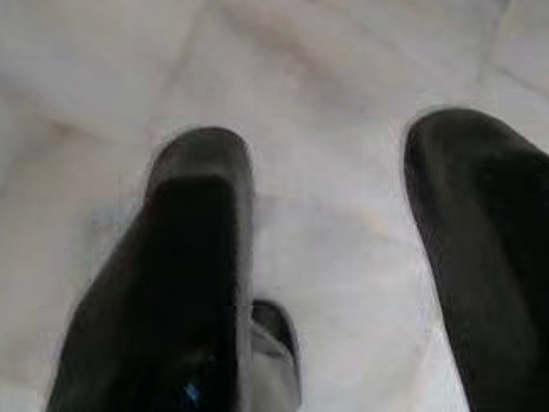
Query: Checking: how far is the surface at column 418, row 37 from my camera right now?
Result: Around 673 millimeters.
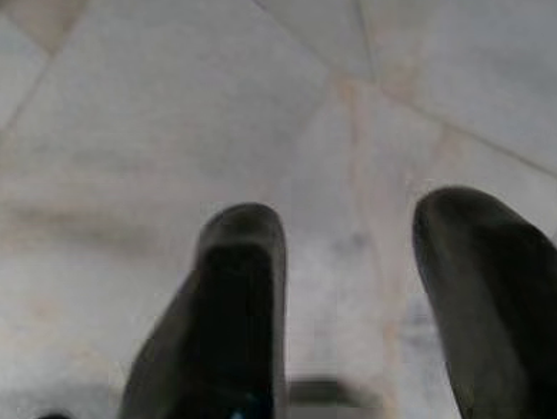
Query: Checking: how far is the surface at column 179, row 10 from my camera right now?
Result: Around 732 millimeters.
